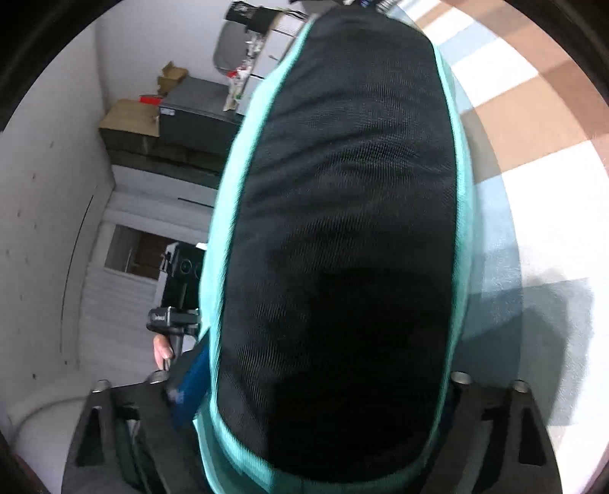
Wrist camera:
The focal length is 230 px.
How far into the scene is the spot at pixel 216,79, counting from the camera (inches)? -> 59.2 inches, roughly.
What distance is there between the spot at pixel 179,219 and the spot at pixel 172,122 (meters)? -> My estimate is 1.826 meters.
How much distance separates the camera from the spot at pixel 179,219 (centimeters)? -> Around 303.8 centimeters.
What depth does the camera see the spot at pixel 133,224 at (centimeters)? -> Somewhere near 271.7 centimeters.
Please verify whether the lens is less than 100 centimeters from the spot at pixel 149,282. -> no
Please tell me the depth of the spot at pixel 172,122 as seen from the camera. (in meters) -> Approximately 1.484 meters.
